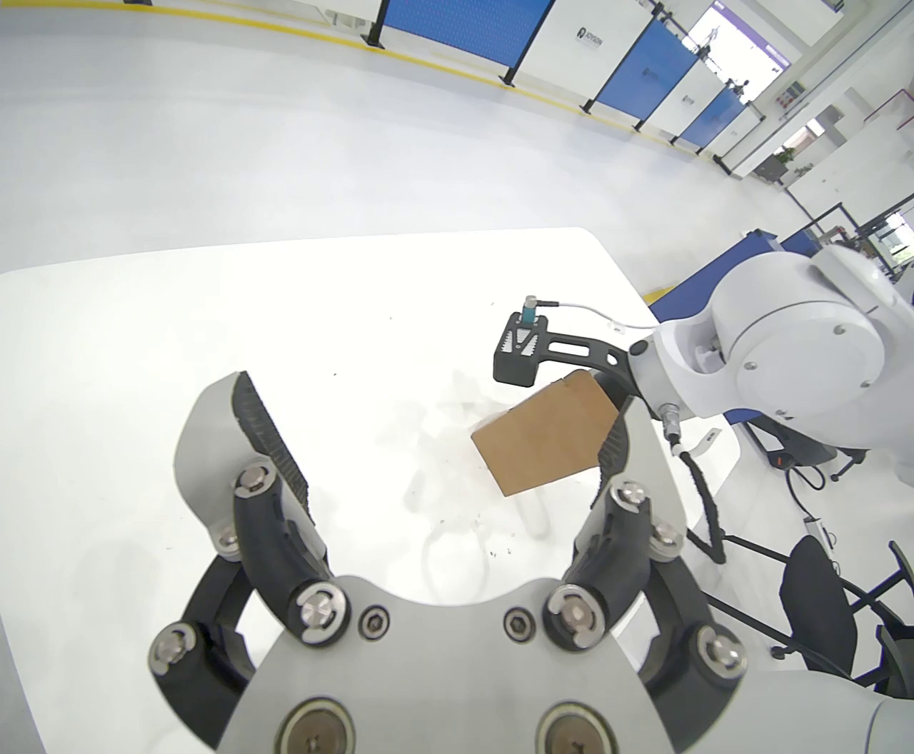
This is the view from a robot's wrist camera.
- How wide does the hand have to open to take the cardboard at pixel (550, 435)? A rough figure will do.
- 8 centimetres
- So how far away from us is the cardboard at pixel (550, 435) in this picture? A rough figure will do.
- 31 centimetres
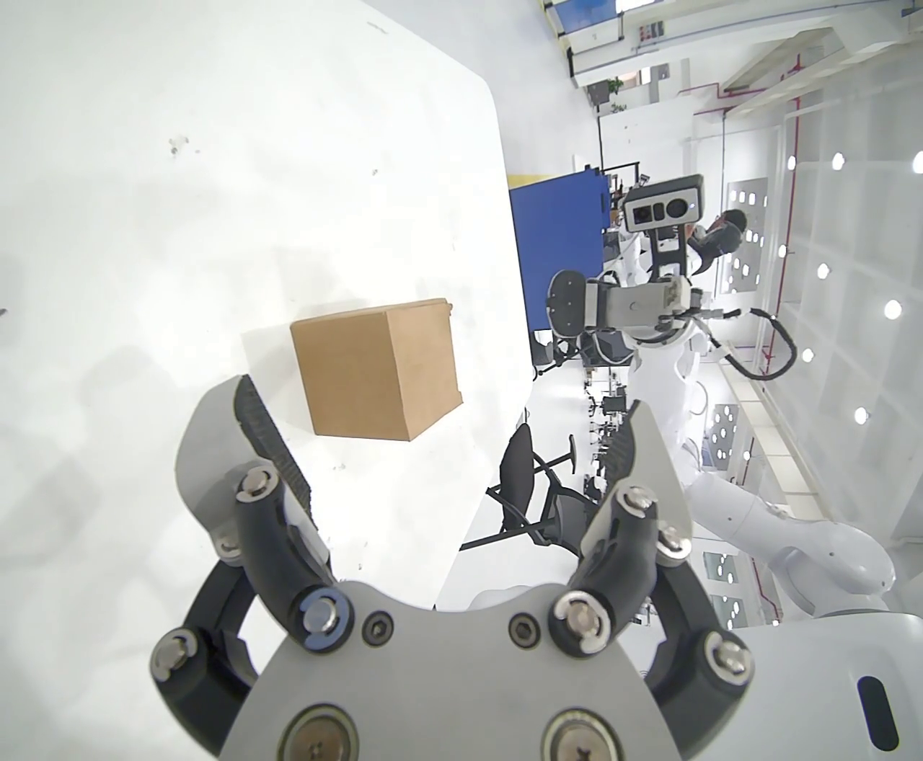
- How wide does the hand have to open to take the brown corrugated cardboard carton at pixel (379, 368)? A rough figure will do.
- 11 centimetres
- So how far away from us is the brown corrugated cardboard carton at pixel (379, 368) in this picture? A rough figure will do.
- 21 centimetres
